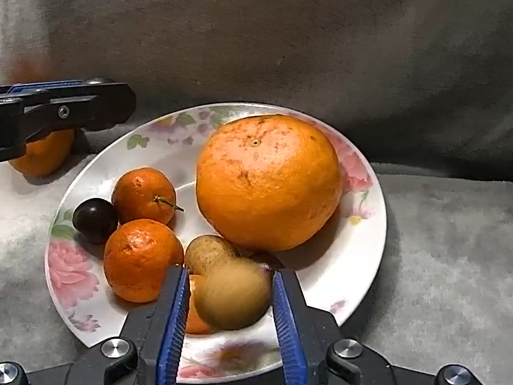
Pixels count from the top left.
**Is the measured width of the large orange at column 269, row 186 above 0.053 metres?
A) No
B) Yes**
B) Yes

**With respect to the picture, does the floral plate at column 338, row 262 head down or up to reach the large orange at column 269, row 186?
A) up
B) down**
A) up

